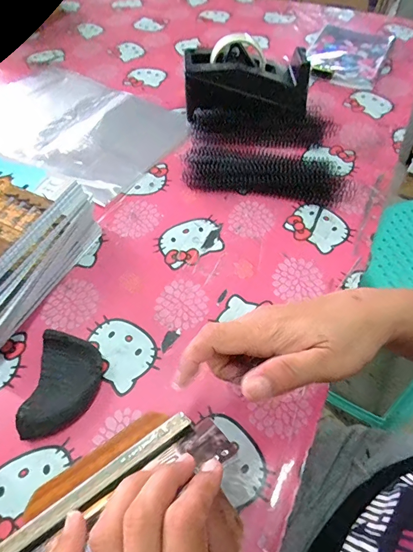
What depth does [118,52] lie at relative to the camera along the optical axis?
2.605 feet

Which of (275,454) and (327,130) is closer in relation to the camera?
(275,454)

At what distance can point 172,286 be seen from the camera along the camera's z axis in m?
0.449

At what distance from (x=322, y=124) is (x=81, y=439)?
0.571 meters

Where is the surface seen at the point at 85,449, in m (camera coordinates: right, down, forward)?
(-0.114, 0.162, 0.345)

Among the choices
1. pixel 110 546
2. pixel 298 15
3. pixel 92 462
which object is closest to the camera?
pixel 110 546

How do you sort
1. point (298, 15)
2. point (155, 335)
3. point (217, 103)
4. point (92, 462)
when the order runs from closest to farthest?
point (92, 462), point (155, 335), point (217, 103), point (298, 15)

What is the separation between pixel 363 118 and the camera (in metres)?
0.631

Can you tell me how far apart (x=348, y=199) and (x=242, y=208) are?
150 millimetres

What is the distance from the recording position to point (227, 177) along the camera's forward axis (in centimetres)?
53.9

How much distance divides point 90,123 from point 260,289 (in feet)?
1.396

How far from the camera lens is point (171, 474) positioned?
19.2 centimetres

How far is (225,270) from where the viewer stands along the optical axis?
0.460 m

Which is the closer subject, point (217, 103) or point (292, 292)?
point (292, 292)

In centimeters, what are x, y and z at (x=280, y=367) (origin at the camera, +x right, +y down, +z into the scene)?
(4.2, 5.2, 20.8)

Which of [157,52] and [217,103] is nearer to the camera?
[217,103]

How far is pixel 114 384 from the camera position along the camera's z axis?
38.0cm

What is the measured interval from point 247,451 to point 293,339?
0.175 m

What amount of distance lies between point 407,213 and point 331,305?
28.74 inches

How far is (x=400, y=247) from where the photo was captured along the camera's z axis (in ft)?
2.602

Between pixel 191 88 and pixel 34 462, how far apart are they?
1.795 ft

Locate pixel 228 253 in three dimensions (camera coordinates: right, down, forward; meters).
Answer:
(0.028, -0.029, 0.475)

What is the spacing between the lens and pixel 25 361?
0.395 meters
